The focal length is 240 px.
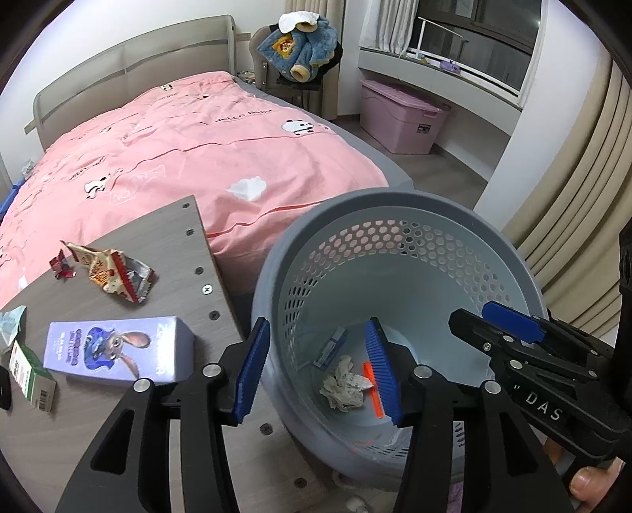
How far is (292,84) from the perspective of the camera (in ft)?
3.671

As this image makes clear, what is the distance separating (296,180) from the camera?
1.325ft

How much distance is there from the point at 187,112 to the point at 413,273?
0.961m

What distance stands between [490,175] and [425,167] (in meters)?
0.569

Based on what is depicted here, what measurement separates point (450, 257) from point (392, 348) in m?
0.214

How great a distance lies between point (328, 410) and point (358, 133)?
6.563 feet

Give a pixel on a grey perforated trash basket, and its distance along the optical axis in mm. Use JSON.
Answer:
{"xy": [509, 252], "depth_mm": 191}

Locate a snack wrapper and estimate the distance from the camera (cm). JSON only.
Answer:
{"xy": [115, 274], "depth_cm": 14.1}

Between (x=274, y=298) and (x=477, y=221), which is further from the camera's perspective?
(x=477, y=221)

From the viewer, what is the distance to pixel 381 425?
0.312m

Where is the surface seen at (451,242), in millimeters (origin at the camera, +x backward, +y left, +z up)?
(-246, -154, 30)

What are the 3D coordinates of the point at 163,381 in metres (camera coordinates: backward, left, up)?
(-0.107, 0.087, -0.064)

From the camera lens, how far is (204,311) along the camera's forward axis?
0.553 feet

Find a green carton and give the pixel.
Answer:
[31,374]

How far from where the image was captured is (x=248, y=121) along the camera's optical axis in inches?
23.20

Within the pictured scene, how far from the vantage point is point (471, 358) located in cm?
24.1

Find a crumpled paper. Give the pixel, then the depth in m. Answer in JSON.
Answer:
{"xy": [343, 385], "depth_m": 0.324}

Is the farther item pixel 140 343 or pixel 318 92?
pixel 318 92

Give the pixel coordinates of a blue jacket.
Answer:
(300, 47)

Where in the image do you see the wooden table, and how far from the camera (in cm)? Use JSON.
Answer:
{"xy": [166, 240], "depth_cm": 20.5}

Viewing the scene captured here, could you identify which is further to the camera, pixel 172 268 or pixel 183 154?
pixel 183 154

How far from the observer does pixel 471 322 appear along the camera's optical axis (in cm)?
12.5

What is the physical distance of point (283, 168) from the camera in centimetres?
42.0
